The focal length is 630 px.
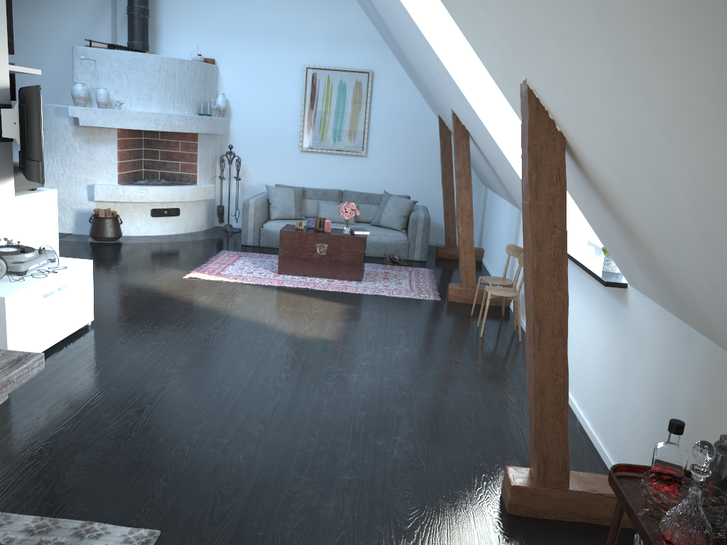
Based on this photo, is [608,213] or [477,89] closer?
[608,213]

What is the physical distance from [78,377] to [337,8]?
21.7ft

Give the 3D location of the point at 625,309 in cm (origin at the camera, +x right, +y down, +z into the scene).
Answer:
(137, 19, 328)

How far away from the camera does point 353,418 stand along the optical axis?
11.9 feet

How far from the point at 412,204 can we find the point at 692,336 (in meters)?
5.94

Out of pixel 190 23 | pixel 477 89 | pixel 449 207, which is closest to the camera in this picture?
pixel 477 89

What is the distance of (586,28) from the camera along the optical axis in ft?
4.97

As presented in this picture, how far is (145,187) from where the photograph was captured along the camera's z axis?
8116mm

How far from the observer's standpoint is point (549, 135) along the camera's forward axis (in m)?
2.46

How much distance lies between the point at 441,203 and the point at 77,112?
4.97 meters

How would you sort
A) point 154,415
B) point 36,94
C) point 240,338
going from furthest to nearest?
point 240,338 > point 36,94 > point 154,415

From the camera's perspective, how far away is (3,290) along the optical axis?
3.78m

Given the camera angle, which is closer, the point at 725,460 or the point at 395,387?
the point at 725,460

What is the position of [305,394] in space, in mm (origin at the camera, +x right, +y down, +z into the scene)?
(-357, 755, 3882)

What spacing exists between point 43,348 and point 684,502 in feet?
12.8

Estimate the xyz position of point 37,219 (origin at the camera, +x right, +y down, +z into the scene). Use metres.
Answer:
(-2.60, -0.42, 5.03)

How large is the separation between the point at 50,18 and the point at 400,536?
893 centimetres

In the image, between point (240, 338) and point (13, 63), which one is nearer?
point (240, 338)

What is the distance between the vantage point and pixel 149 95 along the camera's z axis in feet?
26.3

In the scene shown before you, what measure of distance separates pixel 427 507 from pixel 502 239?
470 centimetres

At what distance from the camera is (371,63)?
8.84 m

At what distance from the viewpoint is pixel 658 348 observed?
285 cm

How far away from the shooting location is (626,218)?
2.39 m
